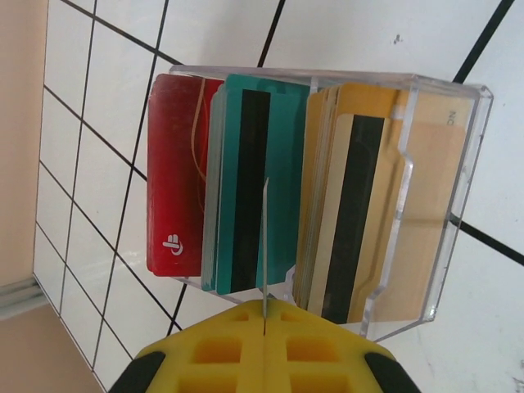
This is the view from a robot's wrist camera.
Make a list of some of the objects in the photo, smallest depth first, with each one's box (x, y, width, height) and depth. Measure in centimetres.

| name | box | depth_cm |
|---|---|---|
| clear plastic box | [170, 66, 323, 275] | 13.5 |
| red card | [147, 75, 76, 202] | 13.5 |
| teal card | [202, 75, 107, 219] | 13.7 |

